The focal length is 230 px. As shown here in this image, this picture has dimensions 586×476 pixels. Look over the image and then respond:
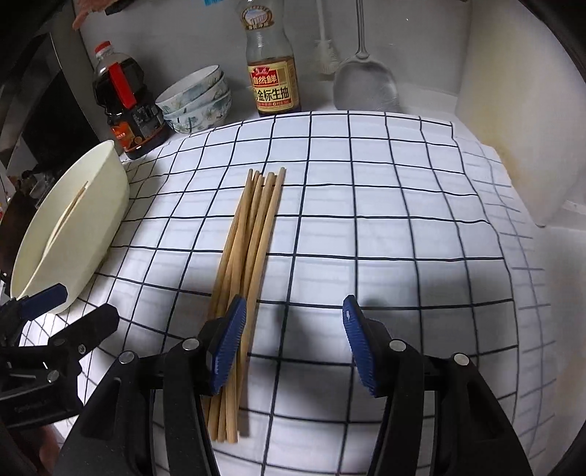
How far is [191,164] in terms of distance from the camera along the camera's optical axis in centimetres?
26.3

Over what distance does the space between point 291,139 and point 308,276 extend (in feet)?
0.565

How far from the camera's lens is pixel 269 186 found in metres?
0.216

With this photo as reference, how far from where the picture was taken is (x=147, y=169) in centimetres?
28.3

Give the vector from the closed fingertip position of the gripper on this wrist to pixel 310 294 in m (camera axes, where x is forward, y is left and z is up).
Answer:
(0.027, -0.010, 0.005)

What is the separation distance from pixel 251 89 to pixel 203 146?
0.161 metres

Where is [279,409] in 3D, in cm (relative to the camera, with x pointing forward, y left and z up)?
(11.6, 0.9, -10.0)

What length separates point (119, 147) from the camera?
372mm

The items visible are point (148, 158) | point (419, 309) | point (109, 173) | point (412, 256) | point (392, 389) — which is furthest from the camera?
point (148, 158)

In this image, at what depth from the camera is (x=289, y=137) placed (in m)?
0.248

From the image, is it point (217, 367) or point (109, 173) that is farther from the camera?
point (109, 173)

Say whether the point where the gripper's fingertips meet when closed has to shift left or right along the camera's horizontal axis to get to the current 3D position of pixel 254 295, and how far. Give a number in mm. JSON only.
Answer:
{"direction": "left", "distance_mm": 29}

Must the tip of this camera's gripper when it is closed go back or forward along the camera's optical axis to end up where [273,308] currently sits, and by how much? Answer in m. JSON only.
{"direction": "forward", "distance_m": 0.024}

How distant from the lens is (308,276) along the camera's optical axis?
0.537 ft

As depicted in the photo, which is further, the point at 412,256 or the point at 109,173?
the point at 109,173

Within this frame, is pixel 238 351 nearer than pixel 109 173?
Yes

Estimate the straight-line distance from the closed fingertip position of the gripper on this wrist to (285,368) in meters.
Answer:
0.040

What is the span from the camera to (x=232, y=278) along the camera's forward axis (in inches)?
6.46

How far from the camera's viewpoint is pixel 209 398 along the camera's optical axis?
121 mm

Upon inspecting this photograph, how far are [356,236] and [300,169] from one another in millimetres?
100

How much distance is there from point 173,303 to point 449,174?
0.306 m

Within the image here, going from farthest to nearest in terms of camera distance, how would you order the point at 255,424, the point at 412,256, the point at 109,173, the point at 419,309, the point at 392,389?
the point at 109,173 > the point at 412,256 > the point at 419,309 > the point at 255,424 > the point at 392,389

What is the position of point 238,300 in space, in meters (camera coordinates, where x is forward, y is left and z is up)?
(0.116, 0.030, -0.027)

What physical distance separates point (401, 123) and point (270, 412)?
1.044 feet

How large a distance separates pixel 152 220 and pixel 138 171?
0.497 feet

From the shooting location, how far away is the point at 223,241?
0.190 metres

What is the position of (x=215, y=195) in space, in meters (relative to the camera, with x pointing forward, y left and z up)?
(0.226, 0.084, 0.058)
